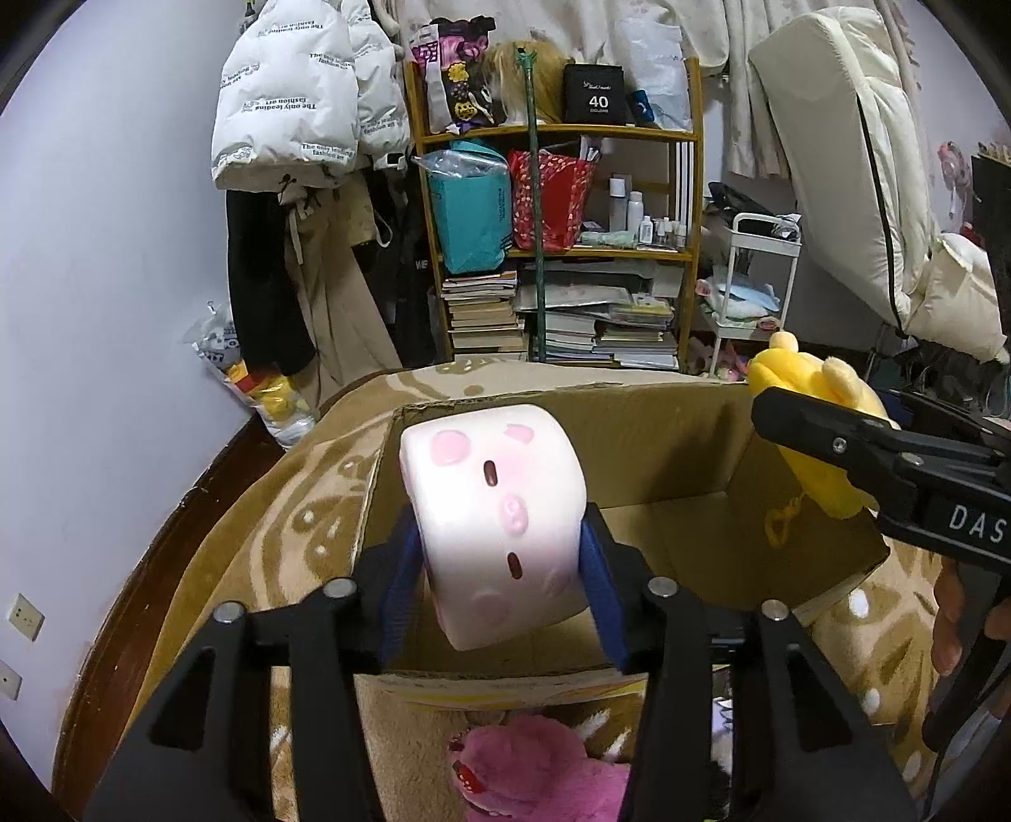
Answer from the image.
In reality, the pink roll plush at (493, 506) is 47 mm wide.
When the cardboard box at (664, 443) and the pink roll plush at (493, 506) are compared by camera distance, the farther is the cardboard box.
